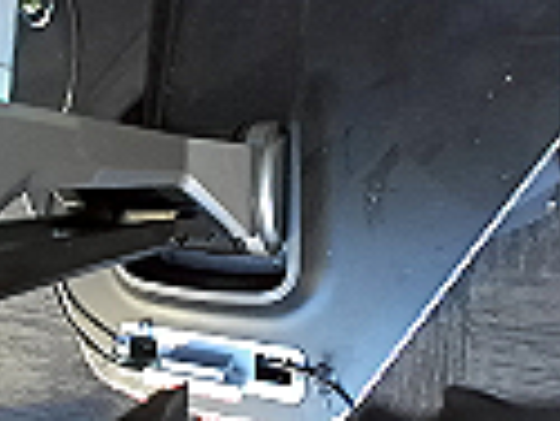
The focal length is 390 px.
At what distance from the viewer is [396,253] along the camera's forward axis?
381 mm

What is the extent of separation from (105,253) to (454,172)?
0.308 meters

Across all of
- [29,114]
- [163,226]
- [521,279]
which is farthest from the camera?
[521,279]

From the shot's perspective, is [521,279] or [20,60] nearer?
[20,60]

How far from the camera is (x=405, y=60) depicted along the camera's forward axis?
1.266ft

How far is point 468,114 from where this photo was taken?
36.9 centimetres

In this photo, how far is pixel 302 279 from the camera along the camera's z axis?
40.4 cm

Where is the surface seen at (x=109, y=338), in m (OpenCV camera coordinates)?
(-0.209, 0.157, 0.464)

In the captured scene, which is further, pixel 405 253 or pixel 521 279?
pixel 521 279

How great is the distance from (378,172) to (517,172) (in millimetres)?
115

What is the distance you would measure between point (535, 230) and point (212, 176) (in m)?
0.560

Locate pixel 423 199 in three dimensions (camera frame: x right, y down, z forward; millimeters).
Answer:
(132, -10, 376)

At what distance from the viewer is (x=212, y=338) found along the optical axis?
1.399 feet

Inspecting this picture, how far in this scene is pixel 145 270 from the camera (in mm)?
448

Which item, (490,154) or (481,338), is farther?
(481,338)

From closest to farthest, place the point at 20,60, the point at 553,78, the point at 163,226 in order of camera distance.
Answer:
the point at 163,226 → the point at 553,78 → the point at 20,60

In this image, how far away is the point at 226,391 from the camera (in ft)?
1.321

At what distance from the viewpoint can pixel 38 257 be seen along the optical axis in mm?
163

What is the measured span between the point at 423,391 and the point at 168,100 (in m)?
0.628

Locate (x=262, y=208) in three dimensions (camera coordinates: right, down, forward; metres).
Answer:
(-0.016, -0.002, 0.331)

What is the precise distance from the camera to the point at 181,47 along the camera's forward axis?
1.609ft

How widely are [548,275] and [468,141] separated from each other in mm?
384

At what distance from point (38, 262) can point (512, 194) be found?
1.197ft
